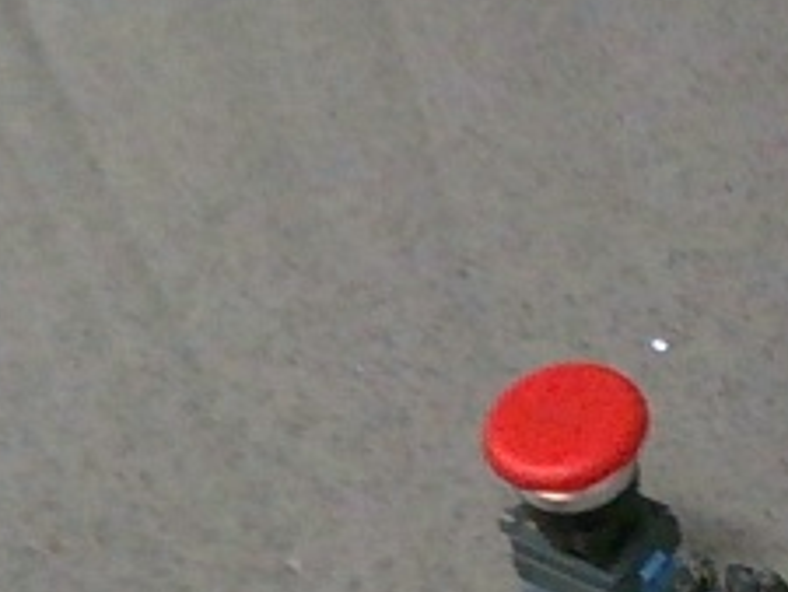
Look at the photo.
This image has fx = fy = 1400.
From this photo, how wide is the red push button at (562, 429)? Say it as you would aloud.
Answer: thirty-seven millimetres
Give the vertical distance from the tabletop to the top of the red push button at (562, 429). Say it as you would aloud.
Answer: seventy-nine millimetres
